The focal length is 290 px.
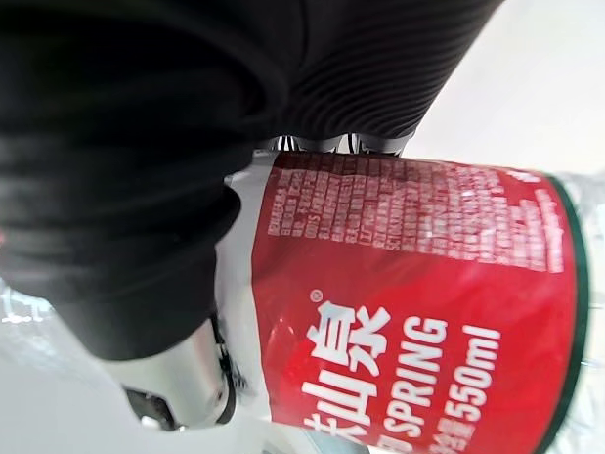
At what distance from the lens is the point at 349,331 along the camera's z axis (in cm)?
6.8

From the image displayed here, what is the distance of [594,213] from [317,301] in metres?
0.07

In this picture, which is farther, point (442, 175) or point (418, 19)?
point (442, 175)

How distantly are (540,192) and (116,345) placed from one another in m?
0.10

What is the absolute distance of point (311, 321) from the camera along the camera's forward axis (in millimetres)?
69

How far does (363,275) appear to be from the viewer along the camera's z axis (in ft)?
0.23

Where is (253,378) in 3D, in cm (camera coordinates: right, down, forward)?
(-1.3, 4.0, 7.7)

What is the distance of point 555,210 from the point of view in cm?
7.1

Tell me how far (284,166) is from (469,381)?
0.07 meters

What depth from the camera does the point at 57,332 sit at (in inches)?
3.69

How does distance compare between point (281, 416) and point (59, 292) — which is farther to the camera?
point (281, 416)

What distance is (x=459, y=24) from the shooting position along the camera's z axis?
50 mm

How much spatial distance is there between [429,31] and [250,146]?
36 millimetres

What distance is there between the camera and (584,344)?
0.06 meters

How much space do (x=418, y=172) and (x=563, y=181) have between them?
0.03 m

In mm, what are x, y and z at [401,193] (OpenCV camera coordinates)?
(25, -9, 77)

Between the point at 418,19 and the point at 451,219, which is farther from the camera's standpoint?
the point at 451,219

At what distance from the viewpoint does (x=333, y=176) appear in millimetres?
81

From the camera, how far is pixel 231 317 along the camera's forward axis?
73mm

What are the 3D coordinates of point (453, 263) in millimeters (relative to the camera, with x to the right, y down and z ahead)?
(34, 8, 68)

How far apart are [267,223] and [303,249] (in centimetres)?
1.1
